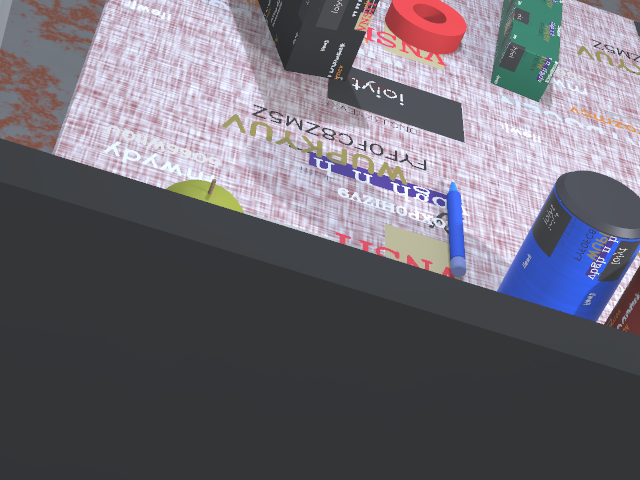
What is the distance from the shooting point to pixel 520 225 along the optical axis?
1.073 metres

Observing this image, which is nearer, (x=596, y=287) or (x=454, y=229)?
(x=596, y=287)

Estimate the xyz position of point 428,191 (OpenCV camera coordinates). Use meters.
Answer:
(0.081, -0.036, 1.066)

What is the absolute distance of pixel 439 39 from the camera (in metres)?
1.242

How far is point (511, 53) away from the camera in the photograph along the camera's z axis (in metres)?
1.224

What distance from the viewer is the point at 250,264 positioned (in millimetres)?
403

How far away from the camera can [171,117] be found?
40.34 inches

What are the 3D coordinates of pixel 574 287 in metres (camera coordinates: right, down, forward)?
(0.158, 0.030, 0.891)

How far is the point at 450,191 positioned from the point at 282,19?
211 mm

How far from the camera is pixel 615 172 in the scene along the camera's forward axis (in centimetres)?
119.2

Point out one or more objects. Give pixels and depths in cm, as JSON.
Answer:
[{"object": "pen", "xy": [456, 231], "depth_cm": 101.6}]

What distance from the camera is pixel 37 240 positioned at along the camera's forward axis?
1.314 feet

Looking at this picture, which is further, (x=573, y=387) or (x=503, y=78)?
(x=503, y=78)

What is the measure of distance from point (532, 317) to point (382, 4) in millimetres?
898

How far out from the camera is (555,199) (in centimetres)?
88.5

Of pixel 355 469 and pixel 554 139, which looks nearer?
pixel 355 469

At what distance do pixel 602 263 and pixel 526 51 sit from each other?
0.383 metres

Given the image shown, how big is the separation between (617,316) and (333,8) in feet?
1.157
